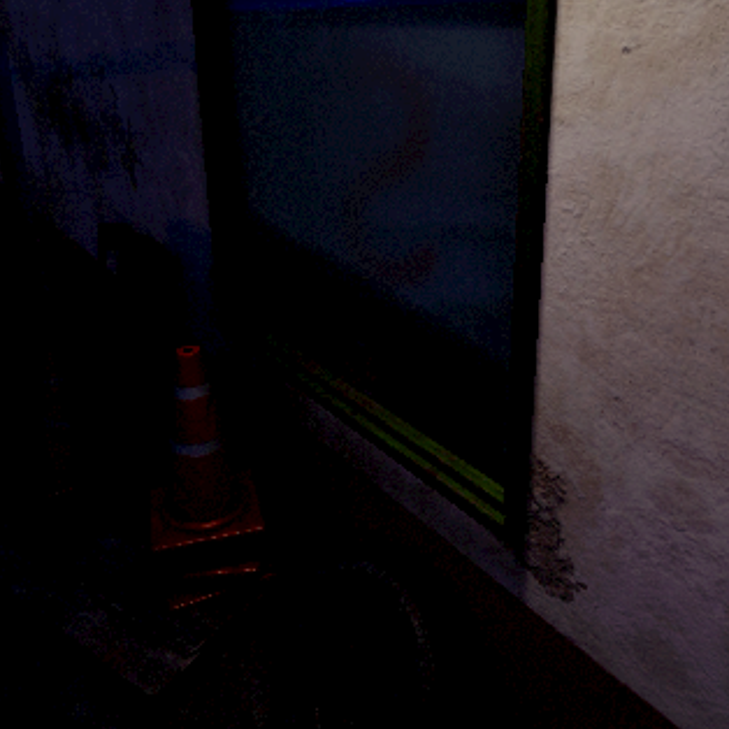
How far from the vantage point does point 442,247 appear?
2.02m

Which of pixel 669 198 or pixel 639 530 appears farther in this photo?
pixel 639 530

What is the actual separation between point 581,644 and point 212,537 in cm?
142

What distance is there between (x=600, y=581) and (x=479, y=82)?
1.21 meters

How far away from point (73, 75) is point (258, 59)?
7.31ft

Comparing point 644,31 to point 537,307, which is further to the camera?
point 537,307

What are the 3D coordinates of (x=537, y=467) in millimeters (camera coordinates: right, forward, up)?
(421, 1899, -238)

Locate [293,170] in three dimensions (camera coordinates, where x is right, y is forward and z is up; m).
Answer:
(-0.25, 2.53, 0.69)

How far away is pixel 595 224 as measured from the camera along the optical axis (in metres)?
1.53

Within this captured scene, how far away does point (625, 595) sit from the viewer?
179 centimetres

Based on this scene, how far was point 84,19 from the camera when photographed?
12.3 feet

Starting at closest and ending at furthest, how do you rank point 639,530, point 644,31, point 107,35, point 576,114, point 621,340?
1. point 644,31
2. point 576,114
3. point 621,340
4. point 639,530
5. point 107,35

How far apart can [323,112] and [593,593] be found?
5.07 feet

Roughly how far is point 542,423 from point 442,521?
1.97 feet

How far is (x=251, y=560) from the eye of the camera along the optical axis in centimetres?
300

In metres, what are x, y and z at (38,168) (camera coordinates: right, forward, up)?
(-2.51, 5.45, 1.52)

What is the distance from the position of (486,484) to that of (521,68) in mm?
1110

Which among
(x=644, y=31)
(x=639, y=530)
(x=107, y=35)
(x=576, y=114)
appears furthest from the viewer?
(x=107, y=35)

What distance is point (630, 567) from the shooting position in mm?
1754

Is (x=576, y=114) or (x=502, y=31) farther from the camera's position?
(x=502, y=31)

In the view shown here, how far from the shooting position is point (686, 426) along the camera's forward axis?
4.97ft

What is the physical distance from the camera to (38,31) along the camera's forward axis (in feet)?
14.9

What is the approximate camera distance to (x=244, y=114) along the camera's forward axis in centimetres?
271
